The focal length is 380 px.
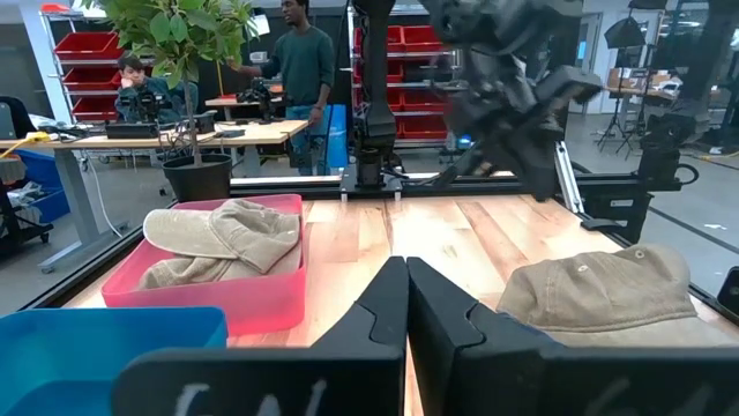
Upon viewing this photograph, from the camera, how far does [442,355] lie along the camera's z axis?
6.8 cm

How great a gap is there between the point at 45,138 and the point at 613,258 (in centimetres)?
279.6

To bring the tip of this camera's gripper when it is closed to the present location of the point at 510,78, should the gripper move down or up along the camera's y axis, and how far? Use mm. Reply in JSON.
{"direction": "up", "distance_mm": 169}

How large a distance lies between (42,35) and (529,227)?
608.0 cm

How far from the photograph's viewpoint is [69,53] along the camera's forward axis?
4.584 metres

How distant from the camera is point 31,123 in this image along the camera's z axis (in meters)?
2.283

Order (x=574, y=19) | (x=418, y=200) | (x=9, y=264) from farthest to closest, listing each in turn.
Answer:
(x=9, y=264), (x=418, y=200), (x=574, y=19)

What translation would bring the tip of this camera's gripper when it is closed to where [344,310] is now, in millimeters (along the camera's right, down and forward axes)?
(-41, 91, 306)

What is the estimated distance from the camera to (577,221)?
2.120ft

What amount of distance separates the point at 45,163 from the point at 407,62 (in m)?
4.023

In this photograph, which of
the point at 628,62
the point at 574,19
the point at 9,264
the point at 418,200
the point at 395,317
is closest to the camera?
the point at 395,317

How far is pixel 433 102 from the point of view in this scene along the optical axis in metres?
5.099

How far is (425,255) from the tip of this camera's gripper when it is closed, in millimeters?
434

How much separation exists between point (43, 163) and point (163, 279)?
10.893ft

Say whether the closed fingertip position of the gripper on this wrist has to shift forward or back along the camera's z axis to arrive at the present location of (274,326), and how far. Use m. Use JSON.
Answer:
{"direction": "forward", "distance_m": 0.278}

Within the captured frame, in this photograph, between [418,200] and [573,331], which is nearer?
[573,331]

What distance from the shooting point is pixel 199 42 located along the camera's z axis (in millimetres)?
612

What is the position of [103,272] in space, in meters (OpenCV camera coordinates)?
(-0.377, 0.085, 0.518)

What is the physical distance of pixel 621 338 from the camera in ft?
1.004

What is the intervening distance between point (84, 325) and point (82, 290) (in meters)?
0.203

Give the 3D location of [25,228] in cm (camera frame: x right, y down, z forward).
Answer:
(-241.5, 11.5, 257.6)

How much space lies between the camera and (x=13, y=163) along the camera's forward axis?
93.58 inches

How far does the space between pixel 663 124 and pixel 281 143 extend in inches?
69.79

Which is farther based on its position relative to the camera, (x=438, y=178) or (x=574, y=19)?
(x=438, y=178)

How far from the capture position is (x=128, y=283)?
1.229ft

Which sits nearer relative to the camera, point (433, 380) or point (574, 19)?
point (433, 380)

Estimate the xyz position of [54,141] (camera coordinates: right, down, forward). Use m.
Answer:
(-1.807, -0.398, 2.102)
